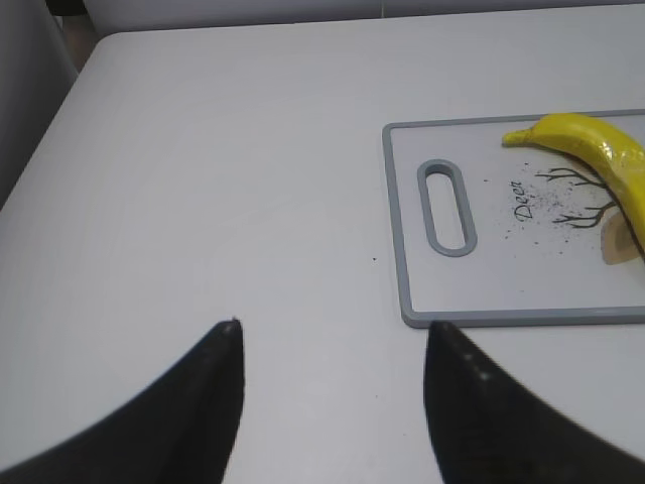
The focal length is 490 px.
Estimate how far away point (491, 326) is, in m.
0.37
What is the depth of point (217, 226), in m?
0.45
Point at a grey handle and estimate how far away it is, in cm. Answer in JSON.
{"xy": [444, 166], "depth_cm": 46.9}
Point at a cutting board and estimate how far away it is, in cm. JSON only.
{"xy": [514, 237], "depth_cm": 41.2}
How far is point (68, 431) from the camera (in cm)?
34.1
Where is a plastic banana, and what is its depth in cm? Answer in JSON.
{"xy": [586, 136], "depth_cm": 44.0}
